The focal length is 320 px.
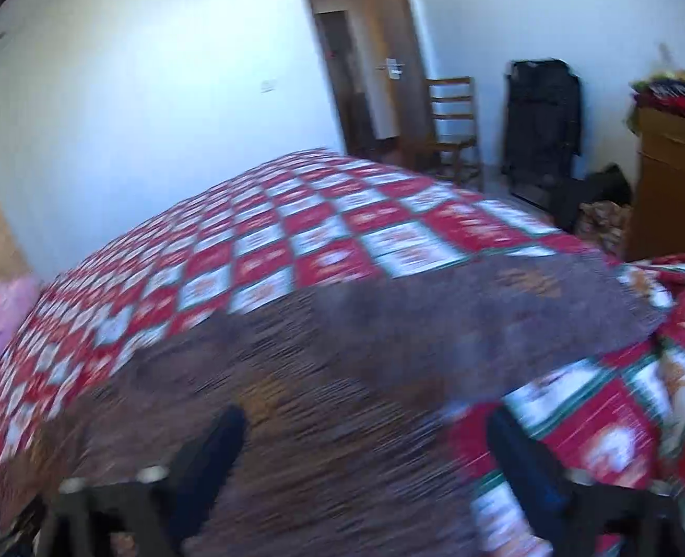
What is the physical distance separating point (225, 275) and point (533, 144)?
5.928ft

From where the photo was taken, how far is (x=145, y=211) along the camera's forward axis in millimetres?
1958

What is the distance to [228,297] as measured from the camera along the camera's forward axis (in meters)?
0.410

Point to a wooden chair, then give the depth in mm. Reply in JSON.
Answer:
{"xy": [449, 126], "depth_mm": 2000}

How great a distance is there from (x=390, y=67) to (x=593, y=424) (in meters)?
2.141

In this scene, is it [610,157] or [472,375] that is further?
[610,157]

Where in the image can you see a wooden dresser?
(684,183)

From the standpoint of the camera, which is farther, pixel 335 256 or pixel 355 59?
pixel 355 59

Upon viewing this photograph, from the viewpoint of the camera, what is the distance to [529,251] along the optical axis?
1.024ft

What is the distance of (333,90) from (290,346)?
236.9 cm

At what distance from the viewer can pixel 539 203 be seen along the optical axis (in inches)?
64.53

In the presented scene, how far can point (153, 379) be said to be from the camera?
29.6cm

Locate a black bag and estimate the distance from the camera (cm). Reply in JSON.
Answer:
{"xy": [543, 126], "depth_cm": 137.9}

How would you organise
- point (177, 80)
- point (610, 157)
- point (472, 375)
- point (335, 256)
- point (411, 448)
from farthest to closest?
point (177, 80)
point (610, 157)
point (335, 256)
point (472, 375)
point (411, 448)

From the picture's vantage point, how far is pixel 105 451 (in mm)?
219

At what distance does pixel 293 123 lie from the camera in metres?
2.127

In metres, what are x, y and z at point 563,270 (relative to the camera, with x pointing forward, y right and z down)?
(0.266, 0.219, -0.015)

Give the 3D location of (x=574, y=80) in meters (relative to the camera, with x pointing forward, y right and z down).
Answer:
(1.087, 1.139, -1.080)

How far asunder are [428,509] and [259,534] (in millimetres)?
106

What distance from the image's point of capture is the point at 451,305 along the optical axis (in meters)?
0.261
